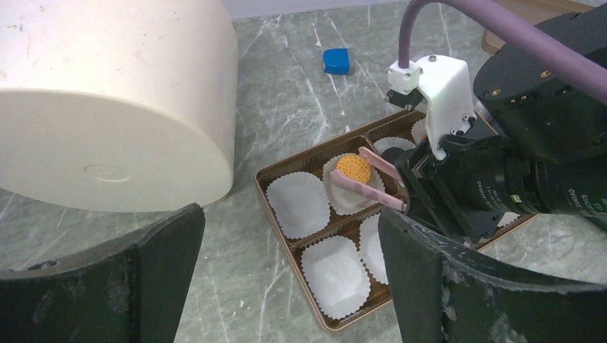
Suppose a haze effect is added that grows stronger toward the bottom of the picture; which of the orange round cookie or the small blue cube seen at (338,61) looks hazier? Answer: the orange round cookie
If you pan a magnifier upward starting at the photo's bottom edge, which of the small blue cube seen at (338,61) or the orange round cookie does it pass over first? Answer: the orange round cookie
